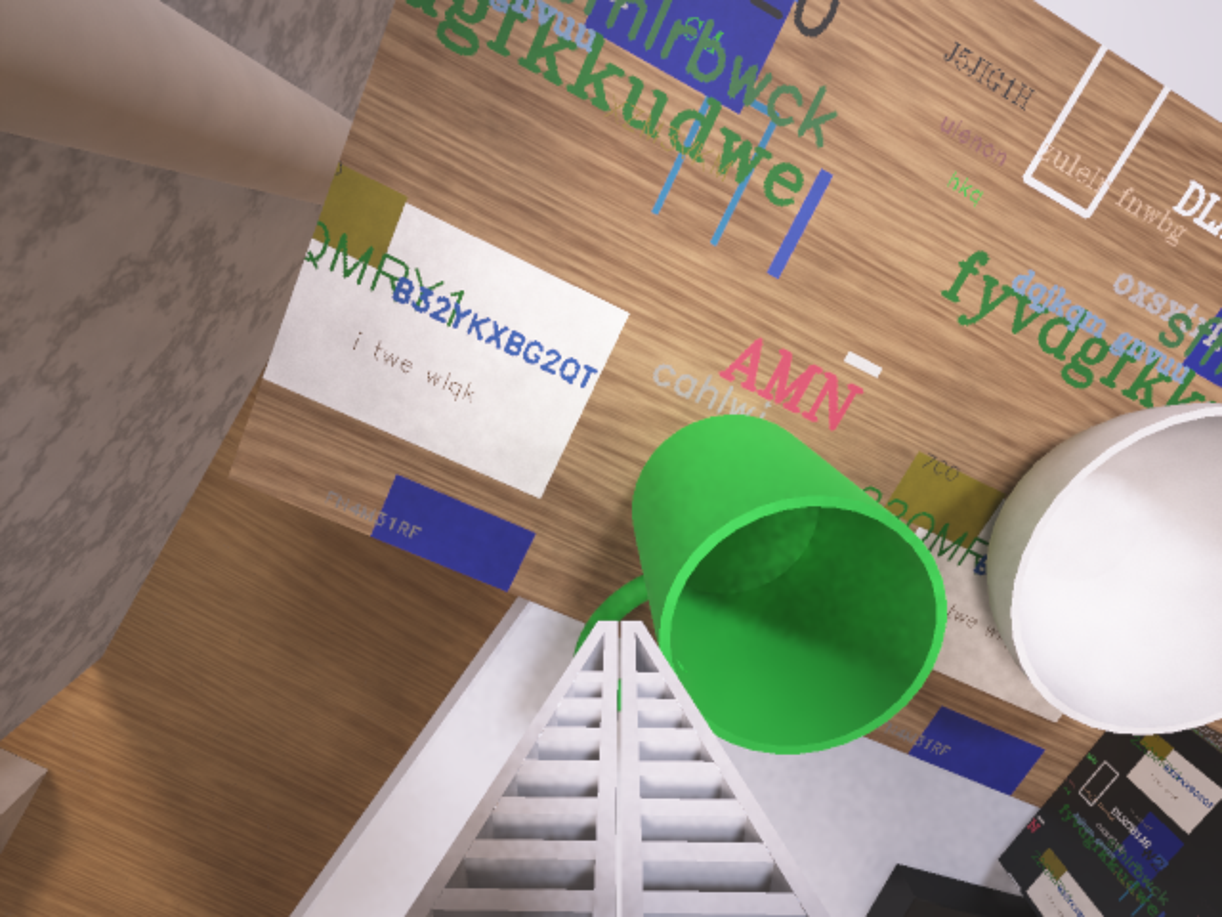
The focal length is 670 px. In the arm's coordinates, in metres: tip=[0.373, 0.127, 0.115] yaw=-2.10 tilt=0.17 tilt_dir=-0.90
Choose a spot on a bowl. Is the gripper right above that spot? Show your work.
Bowl: at (1119, 572)
Spot straight below the gripper: (593, 404)
Gap right in the picture ≈ 0.231 m
Gap up in the picture ≈ -0.077 m
Picture right, in the arm's axes = (cos(yaw), sin(yaw)) = (cos(-2.10), sin(-2.10)) = (-0.505, -0.863)
Picture up, in the arm's axes = (-sin(yaw), cos(yaw)) = (0.863, -0.505)
Move = gap right × picture right + gap up × picture up = 0.231 × (-0.505, -0.863) + (-0.077) × (0.863, -0.505) = (-0.183, -0.160) m
Target = tip + move = (0.373, 0.127) + (-0.183, -0.160) = (0.190, -0.033) m
Length of the move = √((-0.183)² + (-0.160)²) = 0.243 m
Lined up (within 0.02 m)? 0.243 ≥ 0.02, so no
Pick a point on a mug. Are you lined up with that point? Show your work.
Mug: at (778, 589)
Spot straight below the gripper: (593, 404)
Gap right in the picture ≈ 0.077 m
Gap up in the picture ≈ -0.078 m
Picture right, in the arm's axes = (cos(yaw), sin(yaw)) = (cos(-2.10), sin(-2.10)) = (-0.505, -0.863)
Picture up, in the arm's axes = (-sin(yaw), cos(yaw)) = (0.863, -0.505)
Move = gap right × picture right + gap up × picture up = 0.077 × (-0.505, -0.863) + (-0.078) × (0.863, -0.505) = (-0.106, -0.027) m
Target = tip + move = (0.373, 0.127) + (-0.106, -0.027) = (0.267, 0.100) m
Length of the move = √((-0.106)² + (-0.027)²) = 0.109 m
Lined up (within 0.02 m)? 0.109 ≥ 0.02, so no
